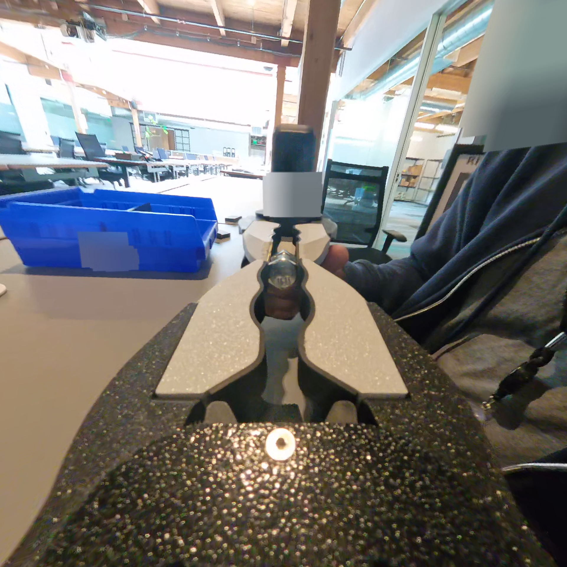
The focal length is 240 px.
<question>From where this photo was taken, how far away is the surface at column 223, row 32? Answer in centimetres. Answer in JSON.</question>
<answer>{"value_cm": 462.1}</answer>
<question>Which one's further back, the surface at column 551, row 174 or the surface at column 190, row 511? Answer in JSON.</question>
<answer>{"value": "surface at column 551, row 174"}</answer>
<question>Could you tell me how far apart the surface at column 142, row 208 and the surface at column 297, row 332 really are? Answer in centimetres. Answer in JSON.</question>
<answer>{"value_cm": 42.7}</answer>
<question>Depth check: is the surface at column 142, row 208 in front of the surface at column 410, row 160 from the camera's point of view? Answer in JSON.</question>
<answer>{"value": true}</answer>
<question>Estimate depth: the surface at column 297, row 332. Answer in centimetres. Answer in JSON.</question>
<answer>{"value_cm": 30.6}</answer>
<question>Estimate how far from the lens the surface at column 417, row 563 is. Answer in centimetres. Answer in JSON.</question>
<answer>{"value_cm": 3.6}</answer>
